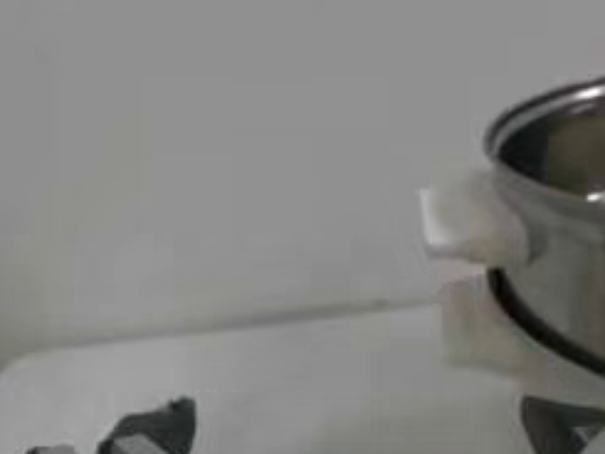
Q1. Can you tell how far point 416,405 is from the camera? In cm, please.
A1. 58.4 centimeters

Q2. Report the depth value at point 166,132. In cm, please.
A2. 68.2 centimeters

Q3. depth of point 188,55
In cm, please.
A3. 65.8 centimeters

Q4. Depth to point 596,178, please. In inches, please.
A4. 18.6 inches

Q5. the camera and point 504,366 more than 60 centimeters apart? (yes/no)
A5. no

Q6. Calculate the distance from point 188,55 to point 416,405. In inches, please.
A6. 12.9 inches

